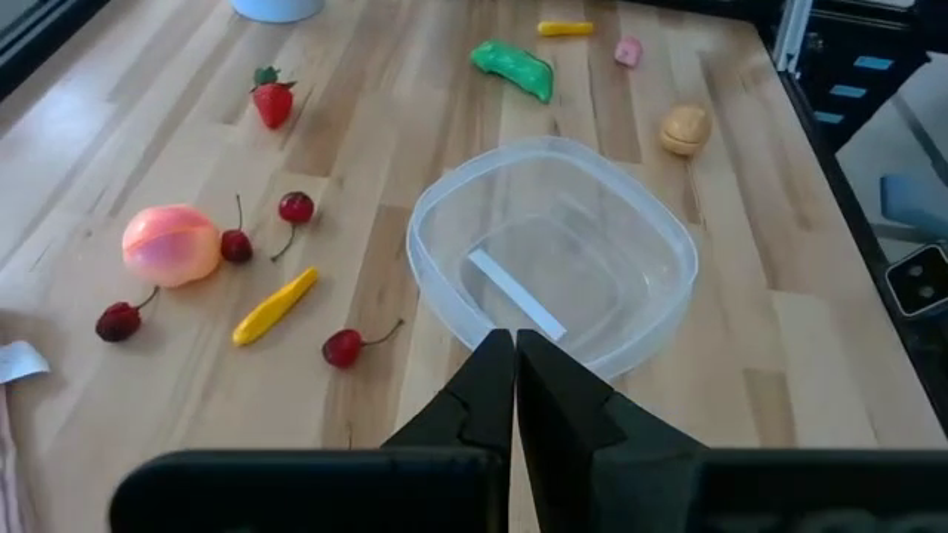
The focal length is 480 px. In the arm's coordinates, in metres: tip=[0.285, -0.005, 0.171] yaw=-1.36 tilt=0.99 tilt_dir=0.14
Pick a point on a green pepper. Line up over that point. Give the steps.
Green pepper: pixel (498, 58)
Where the gripper would land: (460, 510)
Error right in the picture ≈ 0.025 m
Error up in the picture ≈ 0.399 m
Picture right, in the arm's axes = (cos(yaw), sin(yaw)) = (cos(-1.36), sin(-1.36)) = (0.209, -0.978)
Picture up, in the arm's axes = (-sin(yaw), cos(yaw)) = (0.978, 0.209)
Move = error right × picture right + error up × picture up = 0.025 × (0.209, -0.978) + 0.399 × (0.978, 0.209) = (0.395, 0.059) m
Target = tip + move = (0.285, -0.005) + (0.395, 0.059) = (0.680, 0.054) m
Length of the move = √(0.395² + 0.059²) = 0.399 m
Lined up before the move (within 0.02 m)? 0.399 ≥ 0.02, so no
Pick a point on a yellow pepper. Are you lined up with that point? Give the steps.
Yellow pepper: pixel (271, 310)
Where the gripper would land: (460, 510)
Error right in the picture ≈ -0.124 m
Error up in the picture ≈ 0.112 m
Picture right, in the arm's axes = (cos(yaw), sin(yaw)) = (cos(-1.36), sin(-1.36)) = (0.209, -0.978)
Picture up, in the arm's axes = (-sin(yaw), cos(yaw)) = (0.978, 0.209)
Move = error right × picture right + error up × picture up = -0.124 × (0.209, -0.978) + 0.112 × (0.978, 0.209) = (0.084, 0.145) m
Target = tip + move = (0.285, -0.005) + (0.084, 0.145) = (0.369, 0.140) m
Length of the move = √(0.084² + 0.145²) = 0.168 m
Lined up (within 0.02 m)? 0.168 ≥ 0.02, so no
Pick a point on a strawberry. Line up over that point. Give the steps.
Strawberry: pixel (271, 91)
Where the gripper would land: (460, 510)
Error right in the picture ≈ -0.167 m
Error up in the picture ≈ 0.304 m
Picture right, in the arm's axes = (cos(yaw), sin(yaw)) = (cos(-1.36), sin(-1.36)) = (0.209, -0.978)
Picture up, in the arm's axes = (-sin(yaw), cos(yaw)) = (0.978, 0.209)
Move = error right × picture right + error up × picture up = -0.167 × (0.209, -0.978) + 0.304 × (0.978, 0.209) = (0.262, 0.227) m
Target = tip + move = (0.285, -0.005) + (0.262, 0.227) = (0.547, 0.222) m
Length of the move = √(0.262² + 0.227²) = 0.347 m
Lined up before the move (within 0.02 m)? 0.347 ≥ 0.02, so no
